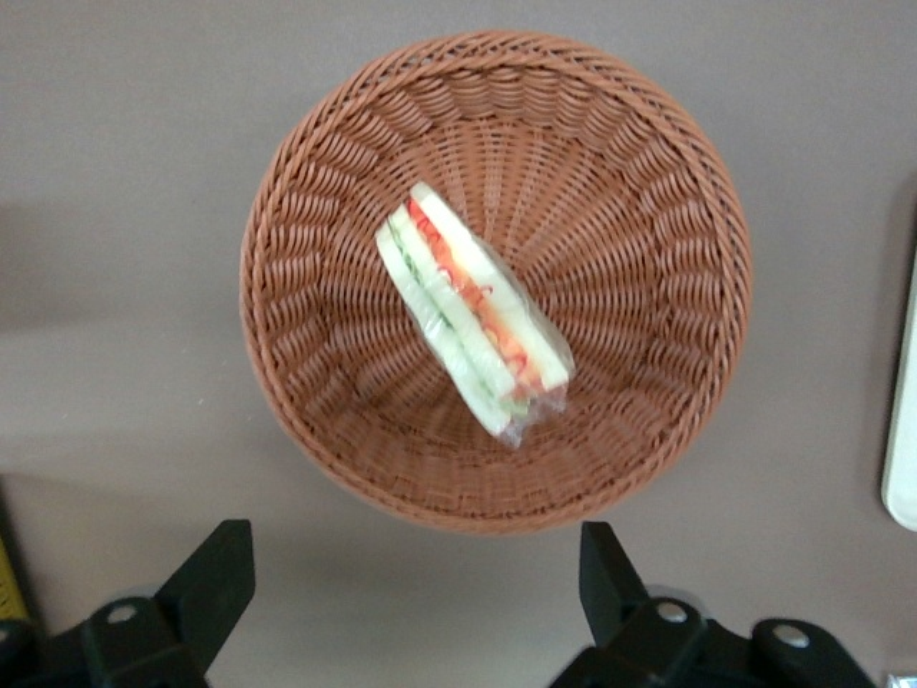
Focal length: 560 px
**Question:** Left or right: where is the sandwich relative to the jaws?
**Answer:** Right.

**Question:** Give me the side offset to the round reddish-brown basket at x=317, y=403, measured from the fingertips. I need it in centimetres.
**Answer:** Left: 8.0 centimeters.

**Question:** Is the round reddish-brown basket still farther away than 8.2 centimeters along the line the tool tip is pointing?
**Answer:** Yes.

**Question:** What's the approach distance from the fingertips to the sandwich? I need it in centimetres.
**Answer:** 12.4 centimeters.

